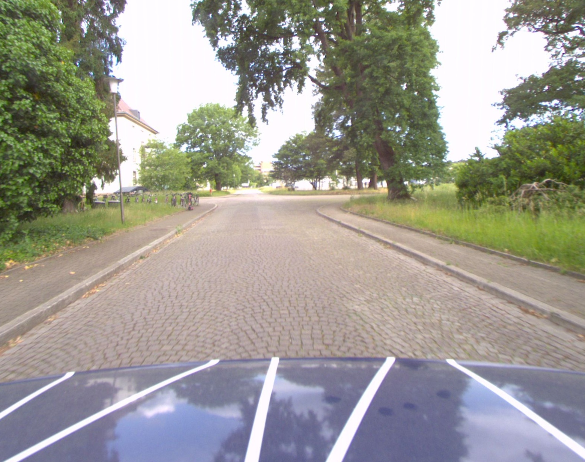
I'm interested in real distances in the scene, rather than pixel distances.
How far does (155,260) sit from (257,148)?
59454 mm

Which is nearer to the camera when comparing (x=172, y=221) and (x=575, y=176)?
(x=575, y=176)

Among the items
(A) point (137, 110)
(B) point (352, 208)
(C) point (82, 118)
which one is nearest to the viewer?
(C) point (82, 118)

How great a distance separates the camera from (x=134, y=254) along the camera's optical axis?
858cm

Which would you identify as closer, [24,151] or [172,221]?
[24,151]

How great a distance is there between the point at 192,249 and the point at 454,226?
7181 mm

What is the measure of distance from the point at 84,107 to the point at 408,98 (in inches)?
568

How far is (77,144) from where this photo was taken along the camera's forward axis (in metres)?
8.19

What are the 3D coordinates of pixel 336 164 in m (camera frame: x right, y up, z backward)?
(6.34, 9.88, -50.04)

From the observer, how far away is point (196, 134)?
59.4 metres

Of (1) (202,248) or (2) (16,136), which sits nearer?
(2) (16,136)

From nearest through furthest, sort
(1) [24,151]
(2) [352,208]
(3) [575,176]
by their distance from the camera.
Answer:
(1) [24,151] < (3) [575,176] < (2) [352,208]

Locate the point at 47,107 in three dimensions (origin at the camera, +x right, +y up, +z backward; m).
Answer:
(-5.14, 2.57, -6.62)

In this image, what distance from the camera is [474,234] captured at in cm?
848

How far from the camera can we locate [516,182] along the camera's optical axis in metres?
12.6

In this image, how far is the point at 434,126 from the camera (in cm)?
2139

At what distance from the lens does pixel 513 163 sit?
12.9 metres

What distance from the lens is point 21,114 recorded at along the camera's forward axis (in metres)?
5.68

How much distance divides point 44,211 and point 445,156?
19.9 metres

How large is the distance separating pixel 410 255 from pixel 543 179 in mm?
8000

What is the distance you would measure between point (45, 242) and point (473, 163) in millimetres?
15266

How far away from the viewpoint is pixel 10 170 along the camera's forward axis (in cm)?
587

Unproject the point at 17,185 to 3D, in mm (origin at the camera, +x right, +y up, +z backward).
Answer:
(-5243, 854, -6172)
